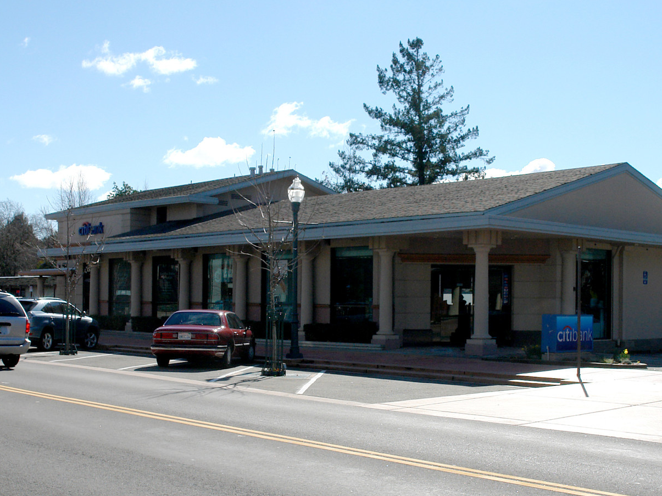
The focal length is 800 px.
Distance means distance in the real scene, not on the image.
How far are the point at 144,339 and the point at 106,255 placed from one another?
22.6ft

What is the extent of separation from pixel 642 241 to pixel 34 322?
757 inches

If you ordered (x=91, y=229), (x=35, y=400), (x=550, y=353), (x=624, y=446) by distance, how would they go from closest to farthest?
(x=624, y=446) < (x=35, y=400) < (x=550, y=353) < (x=91, y=229)

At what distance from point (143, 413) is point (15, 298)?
359 inches

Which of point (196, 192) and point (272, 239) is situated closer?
point (272, 239)

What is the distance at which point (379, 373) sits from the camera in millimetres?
19845

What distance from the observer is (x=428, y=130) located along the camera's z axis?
55175 mm

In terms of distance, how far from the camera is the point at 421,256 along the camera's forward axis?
25.5m

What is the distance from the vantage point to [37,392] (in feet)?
48.4

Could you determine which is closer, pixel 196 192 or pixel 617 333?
pixel 617 333

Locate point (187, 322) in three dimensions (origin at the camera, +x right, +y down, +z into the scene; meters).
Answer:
(-3.76, 1.97, 21.42)

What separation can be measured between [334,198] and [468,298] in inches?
380

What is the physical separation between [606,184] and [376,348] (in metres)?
9.11

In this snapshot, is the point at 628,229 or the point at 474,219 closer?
the point at 474,219

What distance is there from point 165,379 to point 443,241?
11.3 metres

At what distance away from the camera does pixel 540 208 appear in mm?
23007

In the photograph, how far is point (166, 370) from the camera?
20.3 metres

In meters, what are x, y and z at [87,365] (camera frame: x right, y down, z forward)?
(-6.40, 3.10, 21.58)

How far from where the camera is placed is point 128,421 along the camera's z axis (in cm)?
1140

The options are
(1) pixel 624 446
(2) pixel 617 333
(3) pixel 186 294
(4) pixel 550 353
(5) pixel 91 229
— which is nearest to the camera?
(1) pixel 624 446

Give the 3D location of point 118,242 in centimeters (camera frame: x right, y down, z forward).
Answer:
(-902, -23, 3505)

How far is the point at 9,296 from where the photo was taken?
790 inches

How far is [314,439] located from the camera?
32.9 feet
